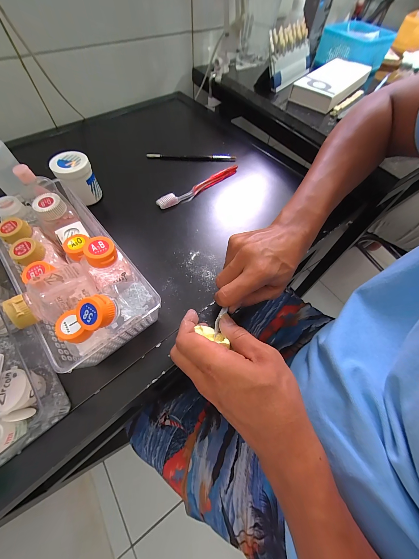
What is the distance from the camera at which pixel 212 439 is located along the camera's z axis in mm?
327

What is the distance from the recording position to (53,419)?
0.221 m

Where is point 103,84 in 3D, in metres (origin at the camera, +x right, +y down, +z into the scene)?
(-0.279, -0.514, 0.556)

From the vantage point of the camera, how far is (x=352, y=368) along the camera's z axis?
0.228 metres

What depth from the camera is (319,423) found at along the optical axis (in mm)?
231

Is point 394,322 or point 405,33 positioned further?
point 405,33

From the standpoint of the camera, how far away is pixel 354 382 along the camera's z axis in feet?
0.727

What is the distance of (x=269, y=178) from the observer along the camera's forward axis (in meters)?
0.444

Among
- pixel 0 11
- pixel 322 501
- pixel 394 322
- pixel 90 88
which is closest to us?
pixel 322 501

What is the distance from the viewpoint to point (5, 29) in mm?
343

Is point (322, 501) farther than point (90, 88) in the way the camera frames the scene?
No

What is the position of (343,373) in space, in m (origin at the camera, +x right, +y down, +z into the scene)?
(0.146, 0.102, 0.228)

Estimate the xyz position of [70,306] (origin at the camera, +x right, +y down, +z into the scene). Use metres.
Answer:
(-0.137, 0.026, 0.208)

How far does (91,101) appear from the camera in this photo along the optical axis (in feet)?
2.008

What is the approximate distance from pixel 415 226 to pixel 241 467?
2.316ft

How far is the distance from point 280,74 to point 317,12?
0.269 metres

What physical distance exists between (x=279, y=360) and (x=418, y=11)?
1.037 m

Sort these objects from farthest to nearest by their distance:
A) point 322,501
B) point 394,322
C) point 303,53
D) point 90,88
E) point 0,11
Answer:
point 90,88 → point 303,53 → point 0,11 → point 394,322 → point 322,501

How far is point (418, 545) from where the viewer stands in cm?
15.5

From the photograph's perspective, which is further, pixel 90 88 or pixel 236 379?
pixel 90 88

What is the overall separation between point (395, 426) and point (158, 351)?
0.241m

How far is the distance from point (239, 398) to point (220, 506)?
0.792ft

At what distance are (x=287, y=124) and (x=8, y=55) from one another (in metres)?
0.529
